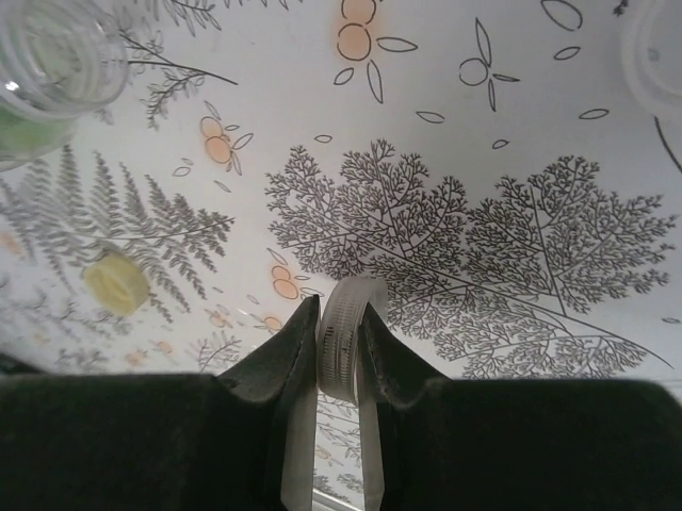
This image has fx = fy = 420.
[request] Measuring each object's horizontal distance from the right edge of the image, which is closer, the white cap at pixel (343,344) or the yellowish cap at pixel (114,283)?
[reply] the white cap
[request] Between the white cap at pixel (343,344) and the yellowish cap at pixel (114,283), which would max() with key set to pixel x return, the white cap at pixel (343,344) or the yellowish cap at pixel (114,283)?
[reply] the white cap
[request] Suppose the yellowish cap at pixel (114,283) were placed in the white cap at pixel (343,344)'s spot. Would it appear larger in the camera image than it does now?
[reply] yes
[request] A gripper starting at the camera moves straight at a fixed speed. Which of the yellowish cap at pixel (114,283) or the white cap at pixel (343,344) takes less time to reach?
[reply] the white cap
